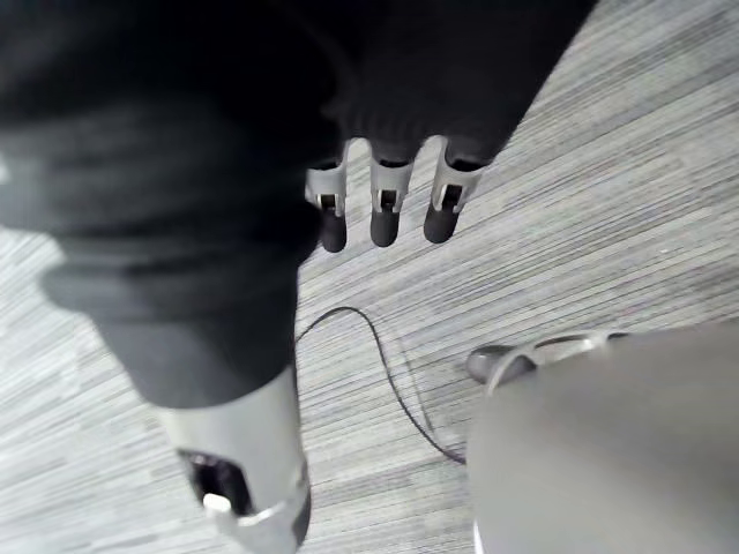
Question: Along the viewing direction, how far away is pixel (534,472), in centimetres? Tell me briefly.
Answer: It's roughly 10.5 centimeters from the lens.

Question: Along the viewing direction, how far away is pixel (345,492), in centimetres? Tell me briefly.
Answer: It's roughly 61.0 centimeters from the lens.

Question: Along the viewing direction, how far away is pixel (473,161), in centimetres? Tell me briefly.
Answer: It's roughly 11.2 centimeters from the lens.

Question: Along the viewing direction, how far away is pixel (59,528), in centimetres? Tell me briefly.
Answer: It's roughly 87.8 centimeters from the lens.

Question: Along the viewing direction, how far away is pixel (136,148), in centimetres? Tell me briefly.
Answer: It's roughly 4.5 centimeters from the lens.

